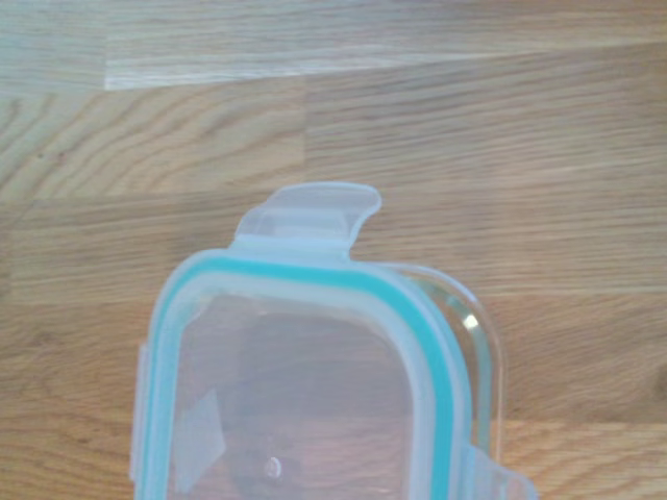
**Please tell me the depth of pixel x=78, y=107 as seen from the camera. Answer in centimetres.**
About 30.6 cm from the camera.

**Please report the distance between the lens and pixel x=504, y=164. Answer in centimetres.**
Estimated at 26.3 cm.

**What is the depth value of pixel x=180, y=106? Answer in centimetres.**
That's 29.5 cm.

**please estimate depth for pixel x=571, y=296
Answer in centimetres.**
I'd estimate 25.5 cm.

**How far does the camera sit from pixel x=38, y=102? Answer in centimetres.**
31.1 cm, roughly.

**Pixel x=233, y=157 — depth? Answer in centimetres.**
Pixel x=233, y=157 sits about 28.8 cm away.

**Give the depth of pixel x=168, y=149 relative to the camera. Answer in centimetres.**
It's 29.5 cm away.

